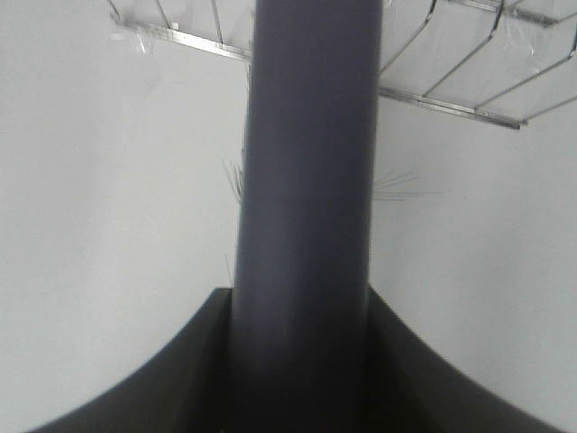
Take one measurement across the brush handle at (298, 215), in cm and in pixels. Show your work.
Real size ~ 2.8 cm
Edges: (240, 212), (368, 219)
Apparent size = sqrt((368 - 240)**2 + (219 - 212)**2) = 128 px
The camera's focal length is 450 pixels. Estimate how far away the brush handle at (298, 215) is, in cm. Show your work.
Distance from the camera = focal length * real size / apparent size = 450 * 2.8 / 128 = 9.8 cm
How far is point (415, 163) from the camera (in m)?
0.331
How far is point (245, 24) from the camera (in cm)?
32.7
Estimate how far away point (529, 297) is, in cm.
33.6
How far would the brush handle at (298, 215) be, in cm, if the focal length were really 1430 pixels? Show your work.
Distance from the camera = focal length * real size / apparent size = 1430 * 2.8 / 128 = 31.3 cm
